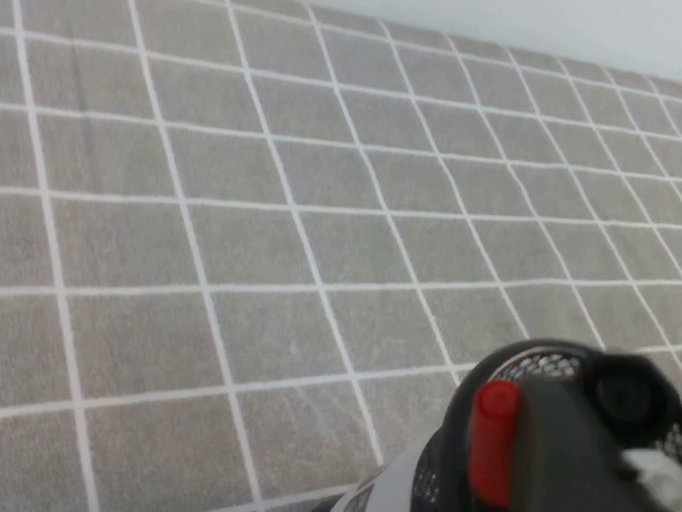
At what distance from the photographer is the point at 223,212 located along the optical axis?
0.289 m

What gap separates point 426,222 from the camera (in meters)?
0.340

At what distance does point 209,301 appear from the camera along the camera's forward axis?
0.860 feet

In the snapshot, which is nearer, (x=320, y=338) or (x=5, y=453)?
(x=5, y=453)

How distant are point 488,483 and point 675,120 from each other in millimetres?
474

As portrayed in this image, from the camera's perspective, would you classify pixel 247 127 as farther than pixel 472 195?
No

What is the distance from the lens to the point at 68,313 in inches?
9.25

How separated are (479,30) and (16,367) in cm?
35.1

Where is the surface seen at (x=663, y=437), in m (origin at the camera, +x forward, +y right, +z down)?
(0.113, 0.048, 0.027)

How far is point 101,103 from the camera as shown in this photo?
292 mm

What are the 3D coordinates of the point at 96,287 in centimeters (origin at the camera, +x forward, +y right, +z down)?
(24.5, -7.9, 1.0)

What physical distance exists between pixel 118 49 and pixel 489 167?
188mm

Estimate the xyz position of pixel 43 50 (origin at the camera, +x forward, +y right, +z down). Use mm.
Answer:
(293, -114, -78)

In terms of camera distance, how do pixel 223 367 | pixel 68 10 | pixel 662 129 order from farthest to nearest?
1. pixel 662 129
2. pixel 68 10
3. pixel 223 367

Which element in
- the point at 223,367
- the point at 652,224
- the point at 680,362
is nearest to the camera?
the point at 223,367

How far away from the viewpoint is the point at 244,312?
0.873 ft

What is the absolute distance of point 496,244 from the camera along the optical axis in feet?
1.165

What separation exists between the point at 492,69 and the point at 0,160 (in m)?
0.288

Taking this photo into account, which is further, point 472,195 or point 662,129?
point 662,129

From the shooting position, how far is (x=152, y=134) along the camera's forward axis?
29.5 cm

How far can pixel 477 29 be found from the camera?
467 millimetres

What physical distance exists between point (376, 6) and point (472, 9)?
0.064m

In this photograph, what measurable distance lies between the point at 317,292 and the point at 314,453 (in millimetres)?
65
